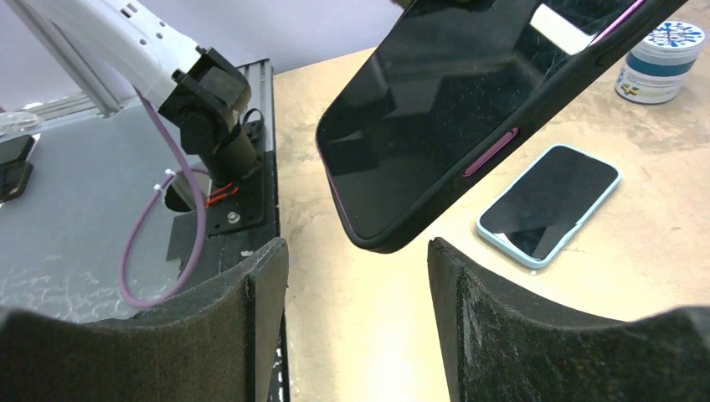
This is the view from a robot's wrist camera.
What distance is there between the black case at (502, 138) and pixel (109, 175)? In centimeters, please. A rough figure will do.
60 centimetres
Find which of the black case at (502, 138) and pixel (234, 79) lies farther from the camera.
pixel (234, 79)
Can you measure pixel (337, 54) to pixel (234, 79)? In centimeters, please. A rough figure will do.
33 centimetres
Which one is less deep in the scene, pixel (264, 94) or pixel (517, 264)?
pixel (517, 264)
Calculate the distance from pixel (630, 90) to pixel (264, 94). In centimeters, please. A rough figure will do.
51 centimetres
